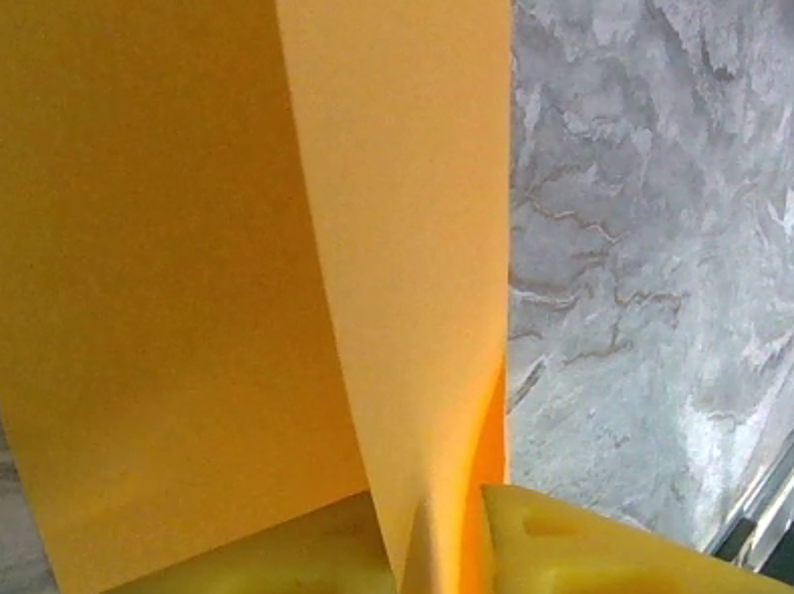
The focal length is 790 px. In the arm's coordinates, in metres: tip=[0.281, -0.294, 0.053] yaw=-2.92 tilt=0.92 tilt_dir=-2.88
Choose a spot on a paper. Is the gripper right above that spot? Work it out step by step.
Paper: at (200, 59)
Going straight down, the gripper lands at: (265, 429)
Error right in the picture ≈ -0.002 m
Error up in the picture ≈ 0.052 m
Picture right, in the arm's axes = (cos(yaw), sin(yaw)) = (cos(-2.92), sin(-2.92)) = (-0.976, -0.220)
Picture up, in the arm's axes = (-sin(yaw), cos(yaw)) = (0.220, -0.976)
Move = error right × picture right + error up × picture up = -0.002 × (-0.976, -0.220) + 0.052 × (0.220, -0.976) = (0.013, -0.050) m
New position = tip + move = (0.281, -0.294) + (0.013, -0.050) = (0.294, -0.344) m
Length of the move = √(0.013² + (-0.050)²) = 0.052 m
Lined up (within 0.02 m)? 0.052 ≥ 0.02, so no
